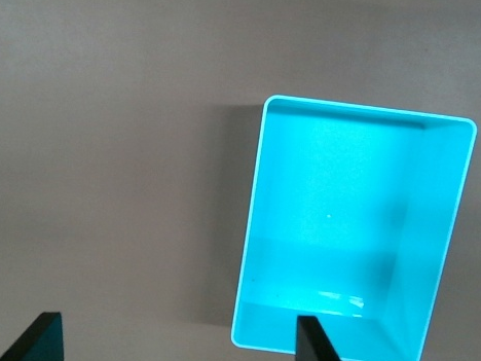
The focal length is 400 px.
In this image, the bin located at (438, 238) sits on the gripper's right.
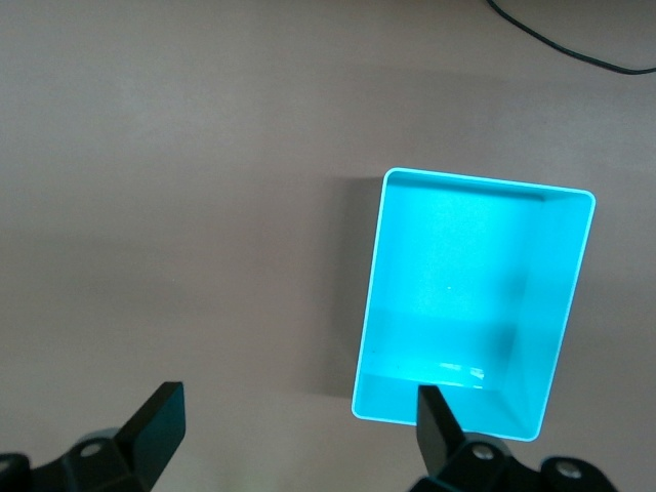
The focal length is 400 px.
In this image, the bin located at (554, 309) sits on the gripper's right.
